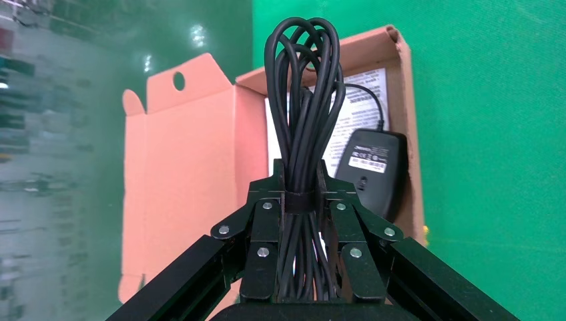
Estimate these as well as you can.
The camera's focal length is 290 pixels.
> Distance, the point at [212, 157] to the point at [356, 105] (cm)? Use a full sentence.
The actual distance between the point at [212, 157] and the point at [356, 105] is close to 19.7 cm.
> Distance, the point at [502, 103] to the point at [527, 178] (cm)? Use a full sentence.
The point at [502, 103] and the point at [527, 178] are 6.7 cm apart.
> what depth is the point at [169, 149] at
Answer in cm. Use a full sentence.
The point at [169, 149] lies at roughly 45.3 cm from the camera.
> Distance between the point at [169, 149] and the point at [446, 207] please
Answer in cm. Use a full sentence.
The real-world distance between the point at [169, 149] and the point at [446, 207] is approximately 38.4 cm.
> Estimate the distance between the camera and the point at [502, 103]. Answer in cm. Use a full sentence.
The point at [502, 103] is at a depth of 25.2 cm.
> The point at [356, 105] is it farther from camera than the point at [456, 120]? Return a boolean.
true
> What is the depth value of the point at [212, 157] (cm)? Use a full sentence.
The point at [212, 157] is at a depth of 39.1 cm.
> From the camera, how far is the point at [527, 178] (cm)? Use a full sentence.
The distance between the camera and the point at [527, 178] comes out to 24.0 cm.
